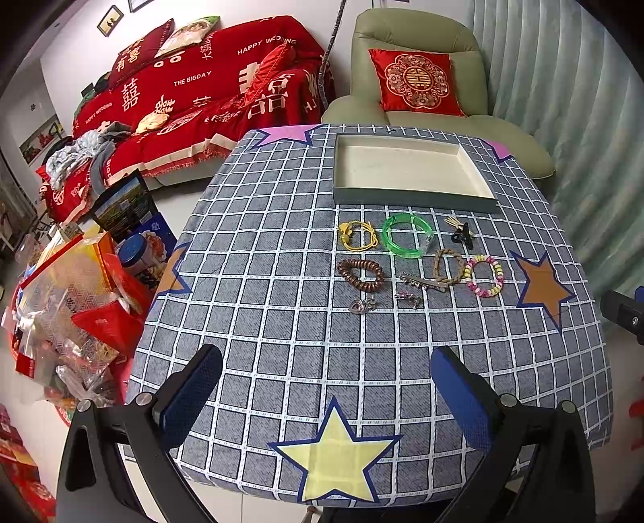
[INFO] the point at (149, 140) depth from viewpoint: 102.2 centimeters
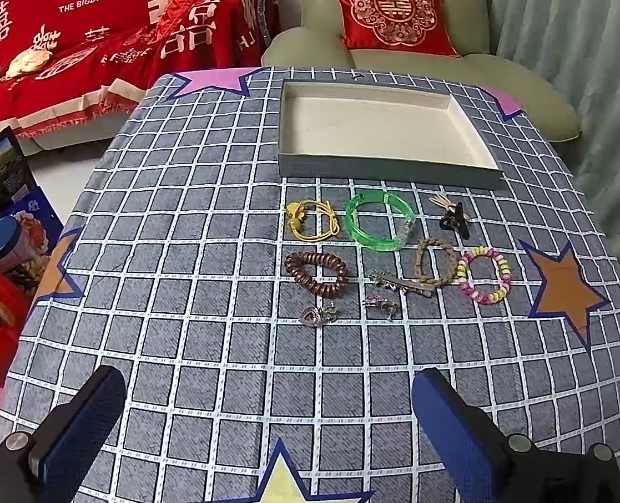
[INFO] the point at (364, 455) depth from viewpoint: 22.2 centimeters
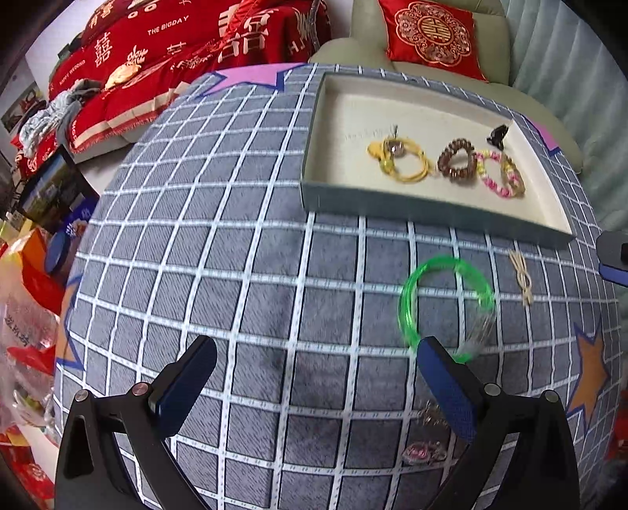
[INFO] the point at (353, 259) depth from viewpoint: 17.0 centimeters
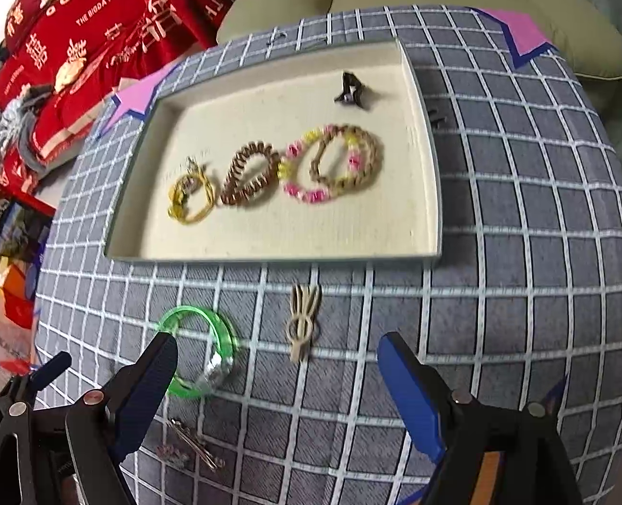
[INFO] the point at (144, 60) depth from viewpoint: 68.5 centimeters
